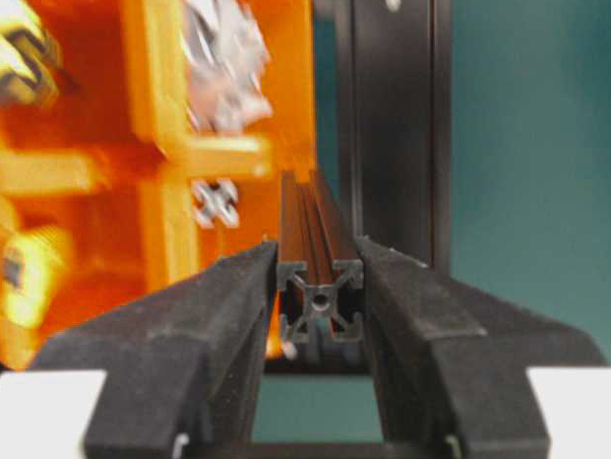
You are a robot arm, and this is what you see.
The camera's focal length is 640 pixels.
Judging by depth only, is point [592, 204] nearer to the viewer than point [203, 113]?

no

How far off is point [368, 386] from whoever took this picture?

approx. 51.3 cm

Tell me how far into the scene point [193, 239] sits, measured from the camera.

approx. 32.9 cm

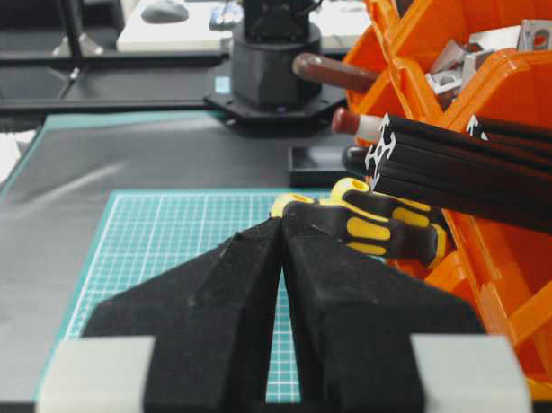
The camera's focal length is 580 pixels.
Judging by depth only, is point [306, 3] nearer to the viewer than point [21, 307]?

no

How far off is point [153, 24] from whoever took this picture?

approx. 95.0 cm

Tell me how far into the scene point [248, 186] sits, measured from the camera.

approx. 60.2 cm

